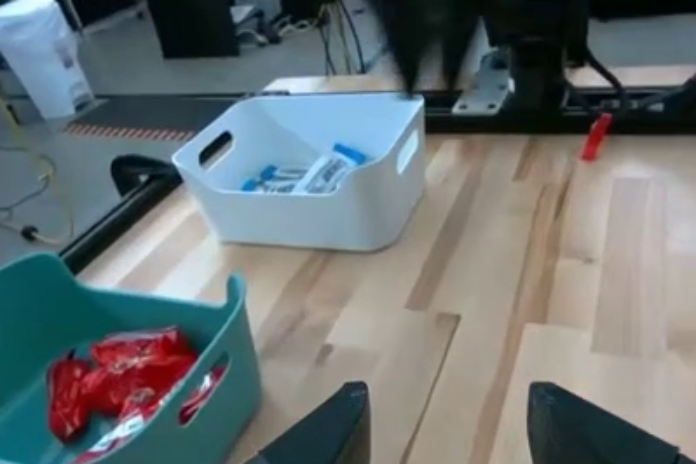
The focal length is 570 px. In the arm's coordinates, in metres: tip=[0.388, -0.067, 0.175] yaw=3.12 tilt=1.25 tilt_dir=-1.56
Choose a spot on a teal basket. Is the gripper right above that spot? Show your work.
Teal basket: pixel (44, 416)
Going straight down, the gripper lands: below the picture
Error right in the picture ~ -0.269 m
Error up in the picture ~ 0.172 m
Picture right, in the arm's axes = (cos(yaw), sin(yaw)) = (cos(3.12), sin(3.12)) = (-1.000, 0.022)
Picture up, in the arm's axes = (-sin(yaw), cos(yaw)) = (-0.022, -1.000)
Move = error right * picture right + error up * picture up = -0.269 * (-1.000, 0.022) + 0.172 * (-0.022, -1.000) = (0.265, -0.178) m
Goal = tip + move = (0.388, -0.067) + (0.265, -0.178) = (0.653, -0.245) m
Length of the move = sqrt(0.265**2 + (-0.178)**2) = 0.319 m
Lined up (within 0.02 m)? 0.319 >= 0.02, so no
